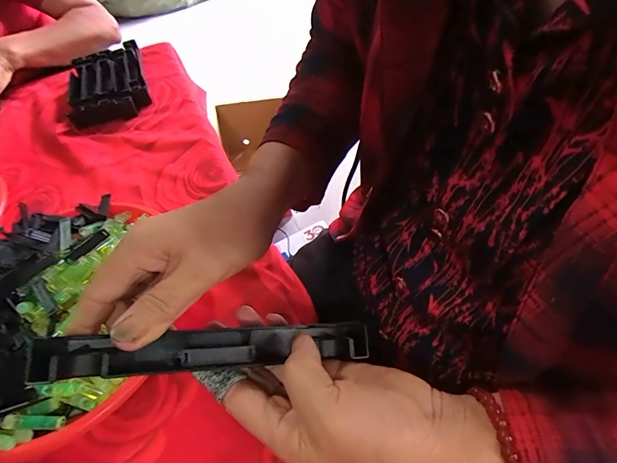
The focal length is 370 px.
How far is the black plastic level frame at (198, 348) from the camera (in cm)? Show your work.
Opposite edges: (29, 361), (368, 336)
Real span ~ 22.2 cm
Apparent span = sqrt((368 - 29)**2 + (361 - 336)**2) = 340 px
Depth = focal length * real span / apparent span = 370 * 22.2 / 340 = 24.2 cm
